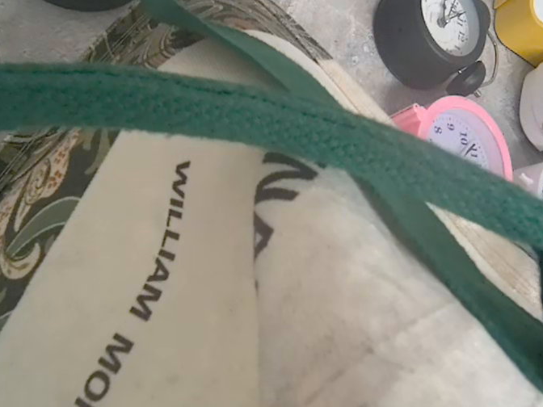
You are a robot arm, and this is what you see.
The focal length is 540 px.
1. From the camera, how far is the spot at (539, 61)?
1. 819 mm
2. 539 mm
2
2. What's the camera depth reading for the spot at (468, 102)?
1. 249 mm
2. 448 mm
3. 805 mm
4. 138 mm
2
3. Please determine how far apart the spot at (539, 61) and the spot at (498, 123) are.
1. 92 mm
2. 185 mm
1
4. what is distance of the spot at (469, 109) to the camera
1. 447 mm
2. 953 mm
1
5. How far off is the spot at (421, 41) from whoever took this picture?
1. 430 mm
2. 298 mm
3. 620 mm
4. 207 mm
1
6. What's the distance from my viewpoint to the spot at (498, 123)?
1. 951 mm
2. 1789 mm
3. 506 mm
3
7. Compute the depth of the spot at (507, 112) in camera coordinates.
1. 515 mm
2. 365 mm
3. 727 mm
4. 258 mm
1
